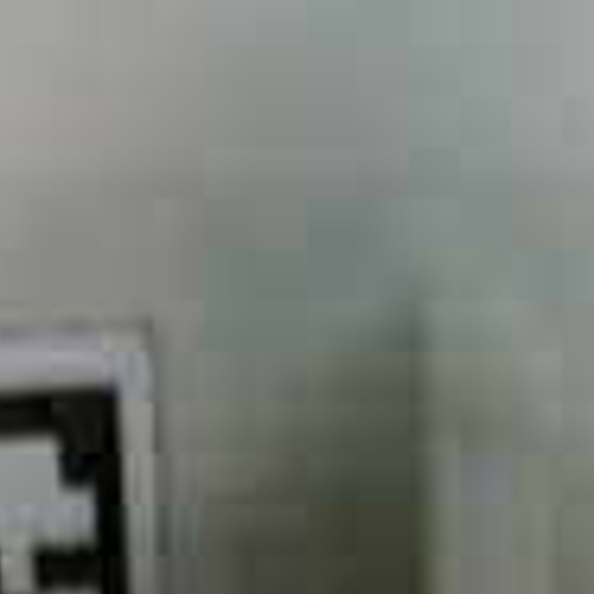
[INFO] point <558, 99> depth (from camera): 102 mm
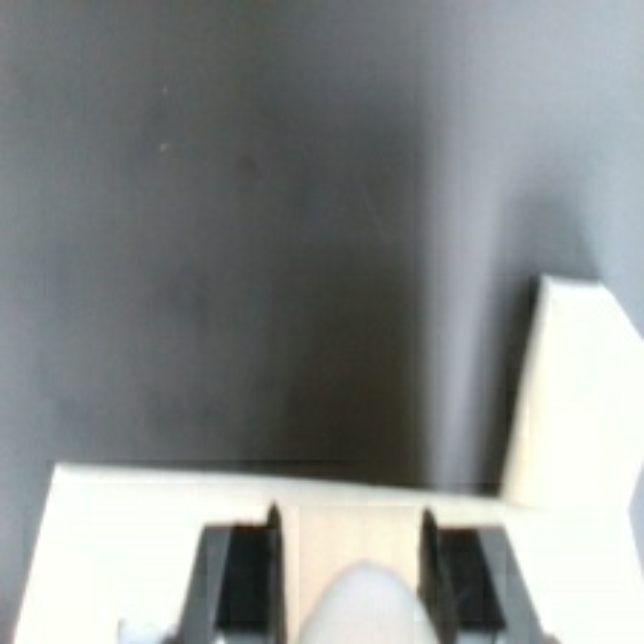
[INFO] point <409, 245> depth (from camera): 149 mm
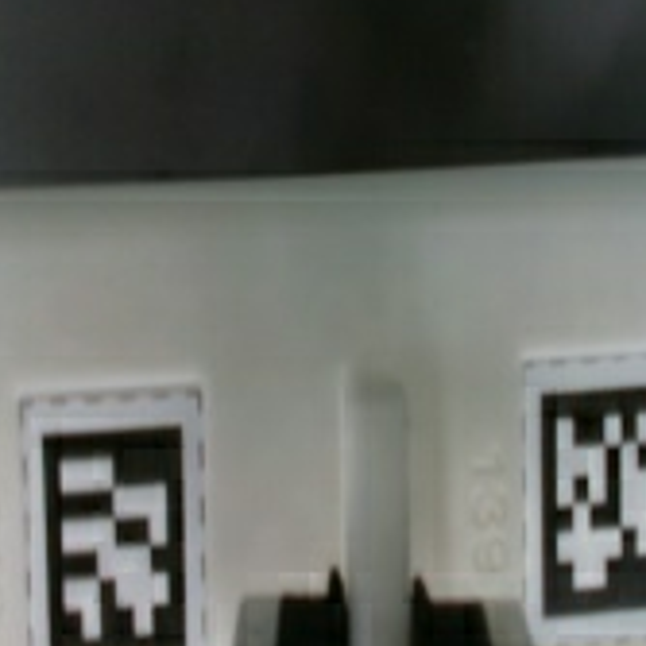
[INFO] point <98, 531> depth (from camera): 89 mm
